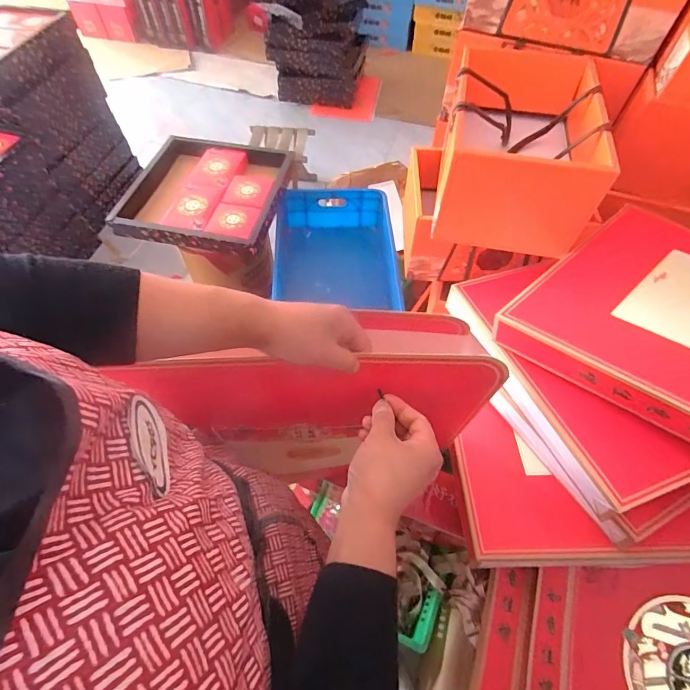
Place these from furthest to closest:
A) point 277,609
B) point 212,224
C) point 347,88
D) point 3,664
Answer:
1. point 347,88
2. point 212,224
3. point 277,609
4. point 3,664

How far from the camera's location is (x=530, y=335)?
0.612 meters

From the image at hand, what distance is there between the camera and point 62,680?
0.363ft

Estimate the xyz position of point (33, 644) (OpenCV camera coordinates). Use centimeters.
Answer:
(-8.7, 8.4, 11.3)

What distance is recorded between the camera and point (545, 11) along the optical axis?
757mm

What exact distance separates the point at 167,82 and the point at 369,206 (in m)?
1.804

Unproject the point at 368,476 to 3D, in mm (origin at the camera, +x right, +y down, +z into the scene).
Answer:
(18, 102, 314)

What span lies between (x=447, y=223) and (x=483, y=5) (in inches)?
17.84

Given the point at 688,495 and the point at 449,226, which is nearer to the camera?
the point at 688,495

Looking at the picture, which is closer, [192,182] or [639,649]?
[639,649]

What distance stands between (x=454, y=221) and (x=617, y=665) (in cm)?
79.3

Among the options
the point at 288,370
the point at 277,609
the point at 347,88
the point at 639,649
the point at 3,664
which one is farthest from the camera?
the point at 347,88

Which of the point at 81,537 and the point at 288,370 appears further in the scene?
the point at 288,370

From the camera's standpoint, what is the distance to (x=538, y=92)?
830mm

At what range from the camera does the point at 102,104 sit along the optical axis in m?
1.516

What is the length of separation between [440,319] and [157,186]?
1.148 meters

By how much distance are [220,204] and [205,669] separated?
1.155m

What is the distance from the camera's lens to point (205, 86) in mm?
2316

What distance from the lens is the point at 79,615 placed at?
0.123 meters

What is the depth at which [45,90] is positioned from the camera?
4.209 ft

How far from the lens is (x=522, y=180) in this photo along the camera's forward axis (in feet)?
2.070

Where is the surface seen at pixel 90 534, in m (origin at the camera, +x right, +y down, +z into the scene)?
(-0.091, 0.068, 0.144)

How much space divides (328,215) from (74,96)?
1.016 metres
